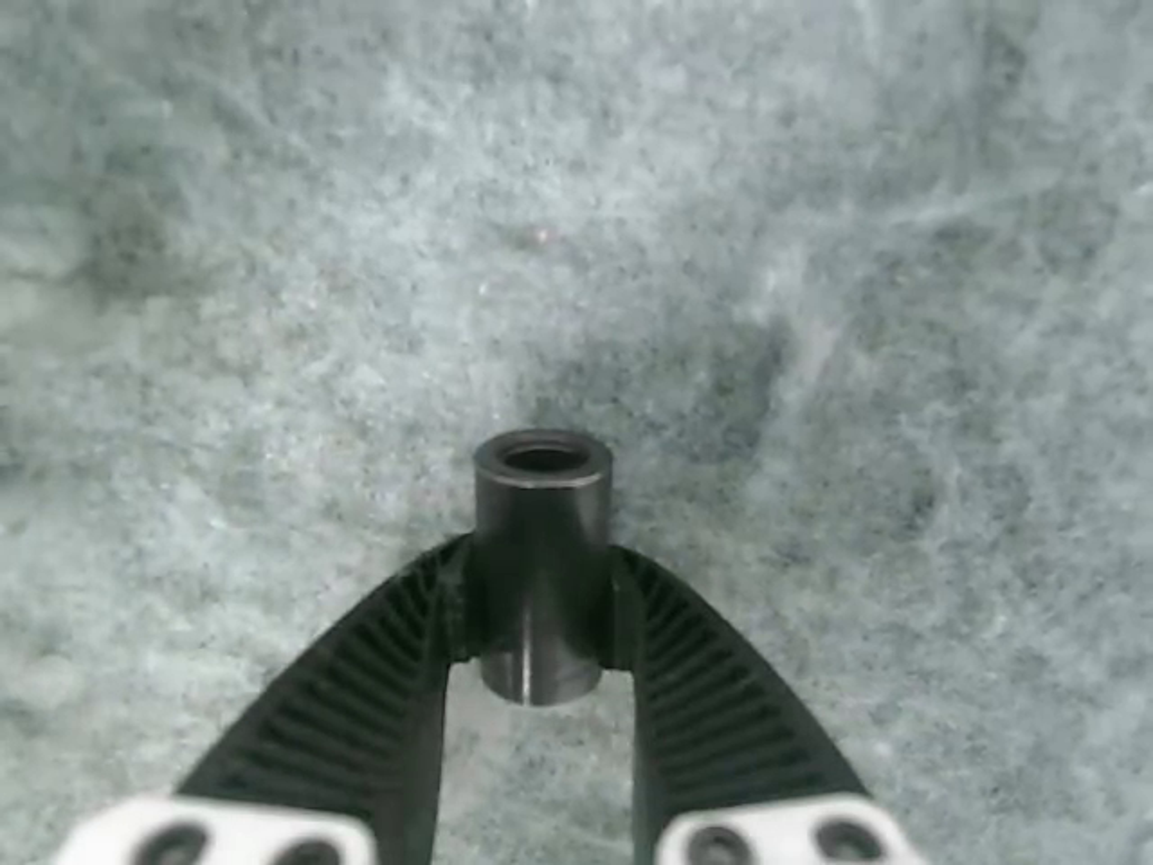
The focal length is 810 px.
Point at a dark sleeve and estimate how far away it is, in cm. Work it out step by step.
Pixel: (539, 516)
Endpoints: (541, 429), (543, 705)
Apparent span = √((543 − 541)² + (705 − 429)²) = 276 px
Real span ≈ 4.0 cm
Depth = focal length × real span ÷ apparent span = 810 × 4.0 ÷ 276 = 11.7 cm
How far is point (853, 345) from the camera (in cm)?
12.9
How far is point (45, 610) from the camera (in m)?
0.133
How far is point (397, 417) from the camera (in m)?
0.129
